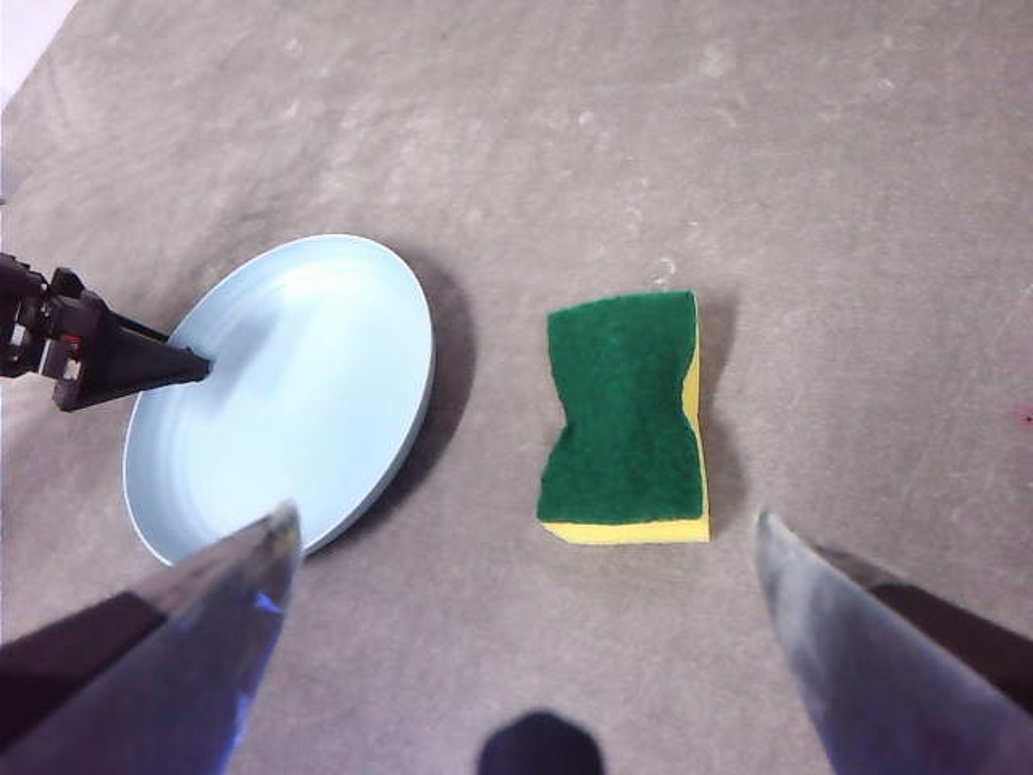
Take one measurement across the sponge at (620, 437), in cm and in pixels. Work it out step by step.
Actual span ≈ 10.2 cm
Edges: (617, 297), (623, 541)
Span in the image = √((623 − 617)² + (541 − 297)²) = 244 px
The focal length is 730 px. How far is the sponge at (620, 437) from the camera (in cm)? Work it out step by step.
Depth = focal length × actual span ÷ span in the image = 730 × 10.2 ÷ 244 = 30.5 cm
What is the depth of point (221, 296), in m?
0.459
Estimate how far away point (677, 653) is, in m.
0.276
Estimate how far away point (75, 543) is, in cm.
43.7
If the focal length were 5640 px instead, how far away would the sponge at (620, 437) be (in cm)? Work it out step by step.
Depth = focal length × actual span ÷ span in the image = 5640 × 10.2 ÷ 244 = 235.8 cm
